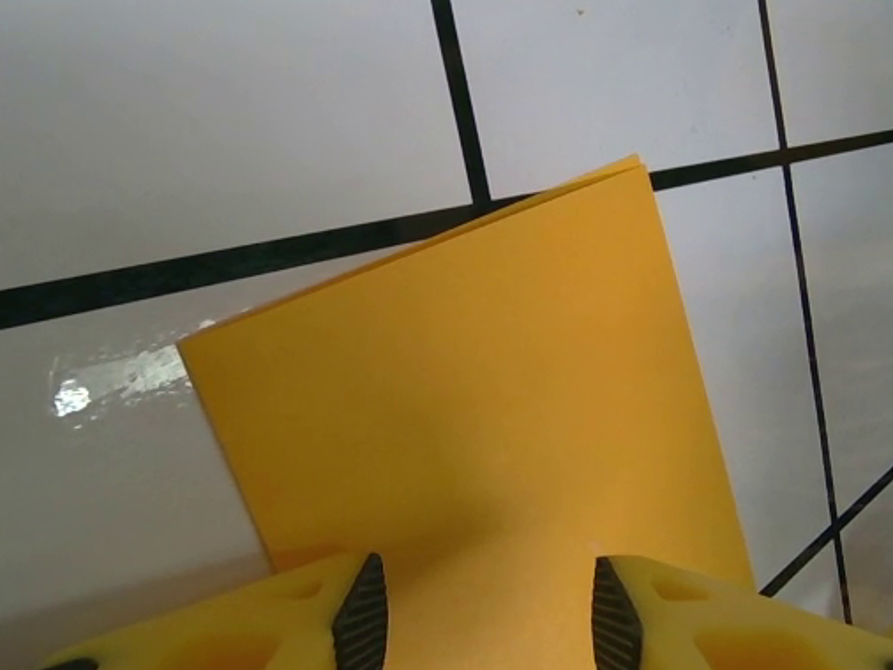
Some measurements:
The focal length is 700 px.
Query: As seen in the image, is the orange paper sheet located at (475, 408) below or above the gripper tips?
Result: above
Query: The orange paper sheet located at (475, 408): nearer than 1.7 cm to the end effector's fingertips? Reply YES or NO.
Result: NO
